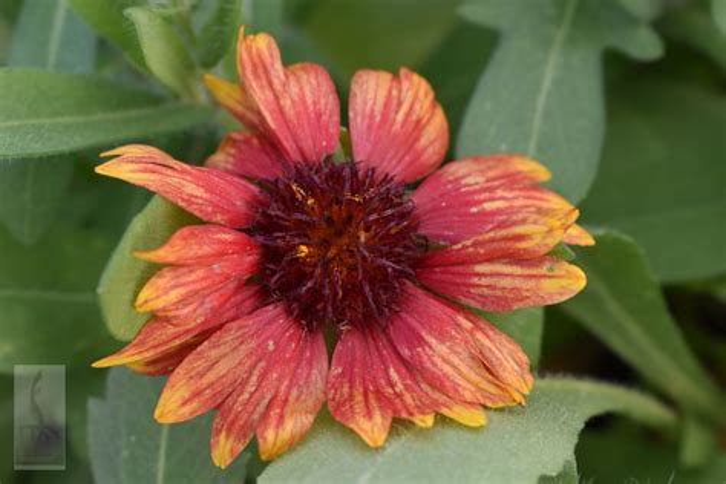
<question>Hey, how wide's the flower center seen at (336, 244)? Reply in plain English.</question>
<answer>The flower center seen at (336, 244) measures 2.3 cm across.</answer>
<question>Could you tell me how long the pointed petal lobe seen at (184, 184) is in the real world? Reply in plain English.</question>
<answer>Measured end to end, the pointed petal lobe seen at (184, 184) is approximately 2.1 cm.</answer>
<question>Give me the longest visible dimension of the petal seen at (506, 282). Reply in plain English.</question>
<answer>The longest side of the petal seen at (506, 282) is approximately 2.2 cm.</answer>
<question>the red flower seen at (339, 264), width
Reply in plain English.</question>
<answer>The true width of the red flower seen at (339, 264) is 6.0 cm.</answer>
